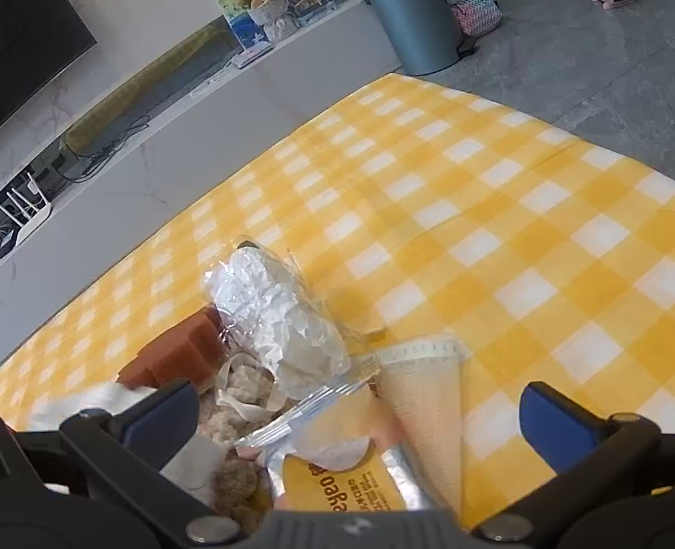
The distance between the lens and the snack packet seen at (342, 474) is 216 millimeters.
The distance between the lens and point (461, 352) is 268 millimeters.
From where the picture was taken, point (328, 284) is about 375 millimeters away.
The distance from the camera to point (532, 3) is 1710 millimeters.
